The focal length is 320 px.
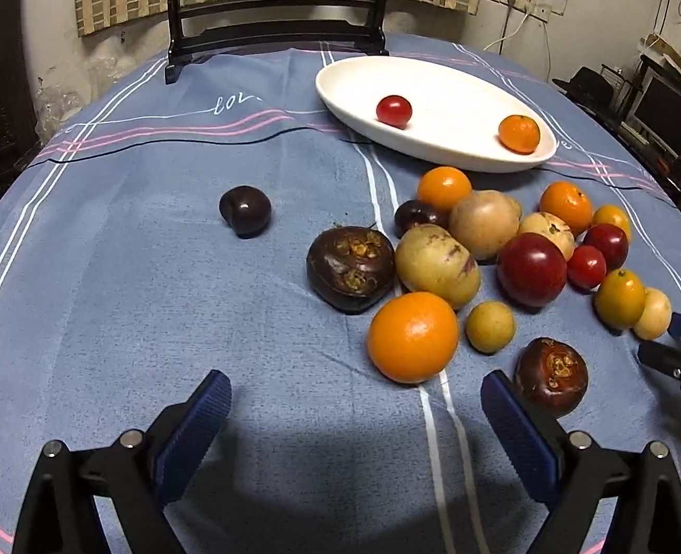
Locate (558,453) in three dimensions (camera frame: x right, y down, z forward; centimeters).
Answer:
(5.3, 4.4, 5.7)

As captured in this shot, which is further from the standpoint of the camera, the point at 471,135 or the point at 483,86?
the point at 483,86

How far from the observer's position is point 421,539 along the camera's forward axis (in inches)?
3.51

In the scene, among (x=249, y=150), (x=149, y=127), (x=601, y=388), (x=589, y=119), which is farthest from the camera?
(x=589, y=119)

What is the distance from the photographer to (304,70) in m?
0.373

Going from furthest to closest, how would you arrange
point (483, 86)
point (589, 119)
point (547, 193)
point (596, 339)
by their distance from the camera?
point (589, 119) > point (483, 86) > point (547, 193) > point (596, 339)

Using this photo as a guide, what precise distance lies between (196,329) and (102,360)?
0.057m

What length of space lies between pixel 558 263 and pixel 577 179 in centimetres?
21.6

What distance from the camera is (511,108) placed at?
0.314 m

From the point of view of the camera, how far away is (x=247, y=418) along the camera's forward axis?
11.9cm

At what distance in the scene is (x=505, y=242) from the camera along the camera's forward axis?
0.165m

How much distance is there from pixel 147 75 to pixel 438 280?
1.754ft

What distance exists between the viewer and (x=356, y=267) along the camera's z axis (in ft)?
0.478

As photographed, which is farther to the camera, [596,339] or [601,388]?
[596,339]

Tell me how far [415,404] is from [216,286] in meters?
0.113

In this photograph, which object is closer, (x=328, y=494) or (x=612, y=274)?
(x=328, y=494)

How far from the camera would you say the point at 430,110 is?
306 mm

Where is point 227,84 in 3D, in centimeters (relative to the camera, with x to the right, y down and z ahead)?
(-13.7, -23.0, 31.9)

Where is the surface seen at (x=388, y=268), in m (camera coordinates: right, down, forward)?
(0.023, -0.004, 0.151)

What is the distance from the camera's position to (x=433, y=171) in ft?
0.626

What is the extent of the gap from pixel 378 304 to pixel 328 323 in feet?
0.093

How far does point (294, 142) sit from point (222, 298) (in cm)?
14.7

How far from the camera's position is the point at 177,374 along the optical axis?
0.420 ft
